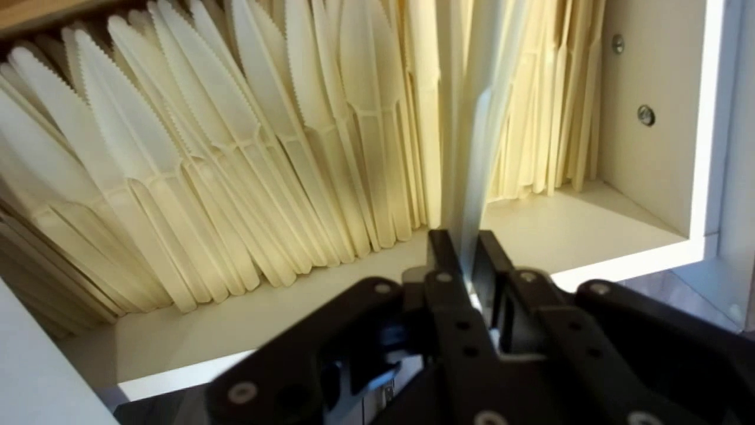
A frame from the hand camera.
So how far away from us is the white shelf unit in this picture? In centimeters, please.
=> In this image, the depth of the white shelf unit is roughly 22 centimetres.
